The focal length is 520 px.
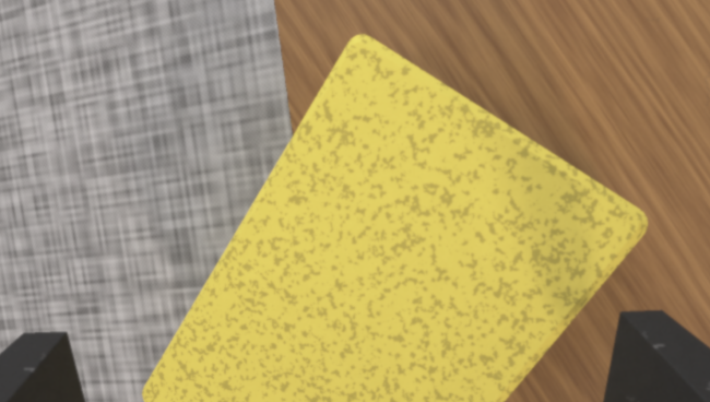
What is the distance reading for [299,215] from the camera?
4.53 inches

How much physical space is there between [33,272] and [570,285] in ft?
0.59

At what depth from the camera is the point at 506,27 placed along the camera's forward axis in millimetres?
135

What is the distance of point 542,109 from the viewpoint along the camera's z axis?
13.4 centimetres

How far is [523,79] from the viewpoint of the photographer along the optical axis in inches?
5.31

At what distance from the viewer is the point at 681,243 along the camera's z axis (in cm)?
12.8

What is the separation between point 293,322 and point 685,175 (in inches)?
3.96

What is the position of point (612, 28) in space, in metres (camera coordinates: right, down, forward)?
(0.063, -0.042, 0.128)

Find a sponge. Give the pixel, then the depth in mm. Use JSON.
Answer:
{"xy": [386, 283], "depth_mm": 111}

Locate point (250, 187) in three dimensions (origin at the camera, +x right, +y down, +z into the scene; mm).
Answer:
(-32, -4, 159)

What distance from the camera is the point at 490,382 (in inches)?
4.18

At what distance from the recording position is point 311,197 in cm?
11.4

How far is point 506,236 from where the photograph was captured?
10.3 cm

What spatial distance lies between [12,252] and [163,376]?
0.10 metres
